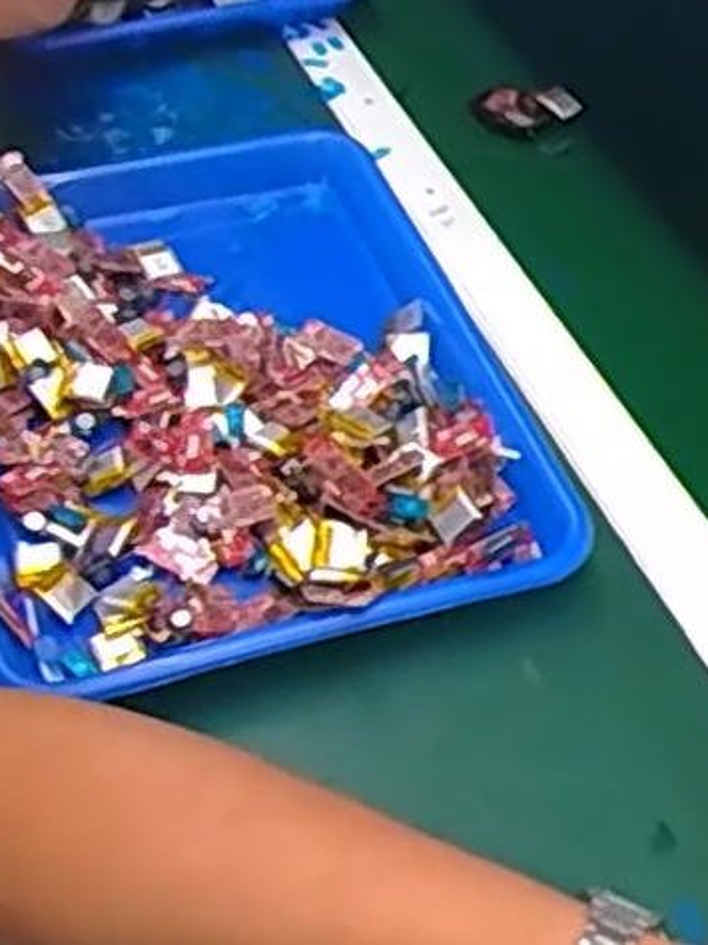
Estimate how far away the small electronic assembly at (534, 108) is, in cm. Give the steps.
Edges: (471, 108), (585, 109)
Real size ~ 7.0 cm
Size in pixels = sqrt((585 - 471)**2 + (109 - 108)**2) = 114 px
Focal length ~ 1340 px
Distance = focal length * real size / size in pixels = 1340 * 7.0 / 114 = 82.3 cm
